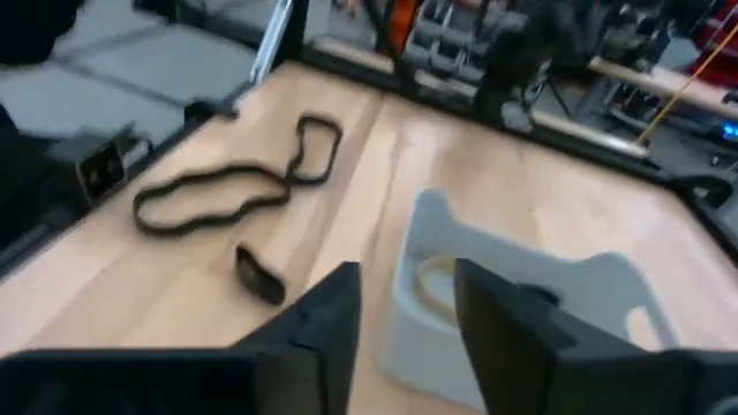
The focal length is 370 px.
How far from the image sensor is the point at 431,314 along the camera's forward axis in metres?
0.31

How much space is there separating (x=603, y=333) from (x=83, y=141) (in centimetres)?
34.8

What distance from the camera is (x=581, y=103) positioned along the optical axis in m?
2.33

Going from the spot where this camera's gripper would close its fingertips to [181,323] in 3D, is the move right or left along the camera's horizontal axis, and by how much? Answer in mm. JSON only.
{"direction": "left", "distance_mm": 138}

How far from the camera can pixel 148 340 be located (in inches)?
9.30

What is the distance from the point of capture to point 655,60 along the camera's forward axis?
3.06 m

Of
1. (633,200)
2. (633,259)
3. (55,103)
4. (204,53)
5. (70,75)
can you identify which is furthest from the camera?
(204,53)

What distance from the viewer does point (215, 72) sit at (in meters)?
2.33

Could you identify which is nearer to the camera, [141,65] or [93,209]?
[93,209]

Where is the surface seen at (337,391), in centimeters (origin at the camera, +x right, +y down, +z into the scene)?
(-0.6, 3.5, 7.2)

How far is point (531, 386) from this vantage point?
0.207 feet

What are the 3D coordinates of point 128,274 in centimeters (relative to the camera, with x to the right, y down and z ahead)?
(-17.4, 4.7, 26.6)

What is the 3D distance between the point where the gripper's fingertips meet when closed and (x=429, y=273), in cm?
23.3

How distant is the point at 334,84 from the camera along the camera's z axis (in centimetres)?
61.0

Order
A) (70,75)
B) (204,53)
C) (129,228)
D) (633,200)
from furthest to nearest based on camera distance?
(204,53) > (70,75) > (633,200) > (129,228)

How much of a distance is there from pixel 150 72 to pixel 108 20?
2.630ft

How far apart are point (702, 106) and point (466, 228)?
236.3 cm

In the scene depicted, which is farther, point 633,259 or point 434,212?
point 633,259

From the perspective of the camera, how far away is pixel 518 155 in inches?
23.41

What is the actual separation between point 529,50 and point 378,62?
354 mm

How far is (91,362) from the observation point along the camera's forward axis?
0.115ft

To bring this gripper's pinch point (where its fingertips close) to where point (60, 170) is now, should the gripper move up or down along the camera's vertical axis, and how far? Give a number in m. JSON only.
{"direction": "up", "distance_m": 0.047}

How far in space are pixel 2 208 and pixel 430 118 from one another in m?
0.52

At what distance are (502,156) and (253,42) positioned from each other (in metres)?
0.46

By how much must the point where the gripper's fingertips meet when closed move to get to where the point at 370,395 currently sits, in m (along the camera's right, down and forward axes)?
(-0.011, 0.105, 0.138)

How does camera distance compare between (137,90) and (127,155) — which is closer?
(127,155)

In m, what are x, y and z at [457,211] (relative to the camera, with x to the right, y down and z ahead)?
(0.100, 0.002, 0.433)
